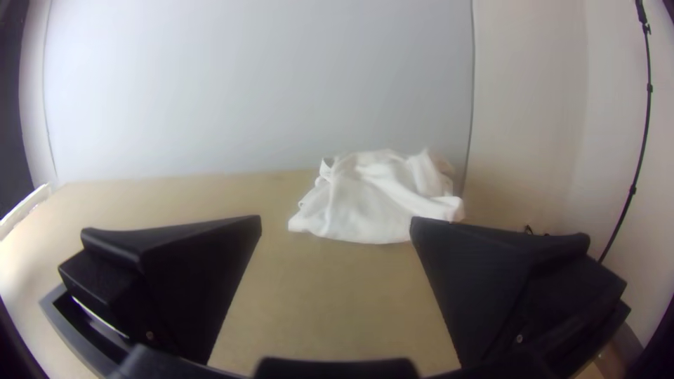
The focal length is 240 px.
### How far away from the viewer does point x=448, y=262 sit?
3.0 inches

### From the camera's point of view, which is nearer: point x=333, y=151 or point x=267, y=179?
point x=267, y=179

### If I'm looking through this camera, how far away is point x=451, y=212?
10.8 inches

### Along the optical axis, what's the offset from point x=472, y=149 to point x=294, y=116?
-4.7 inches

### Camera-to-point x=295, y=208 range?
15.6 inches

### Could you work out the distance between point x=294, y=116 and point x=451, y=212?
18.9 inches

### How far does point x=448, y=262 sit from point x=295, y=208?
13.5 inches

